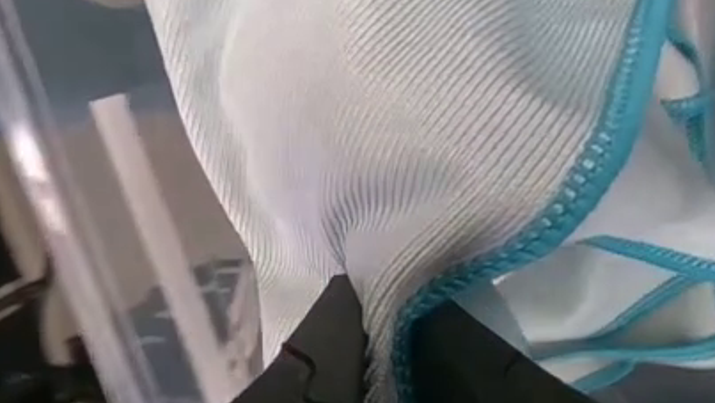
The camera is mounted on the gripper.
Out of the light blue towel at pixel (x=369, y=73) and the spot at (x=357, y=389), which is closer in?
the spot at (x=357, y=389)

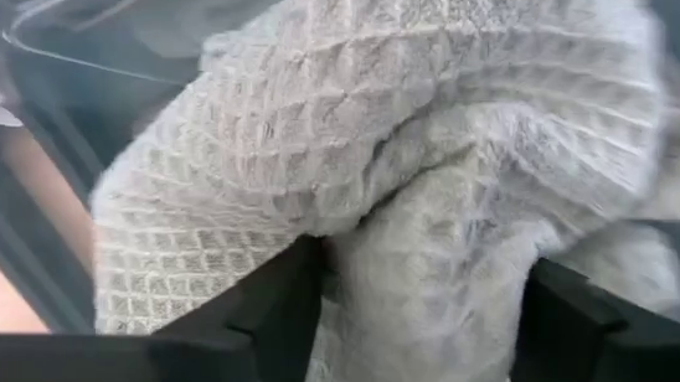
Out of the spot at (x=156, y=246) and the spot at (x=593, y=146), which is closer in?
the spot at (x=593, y=146)

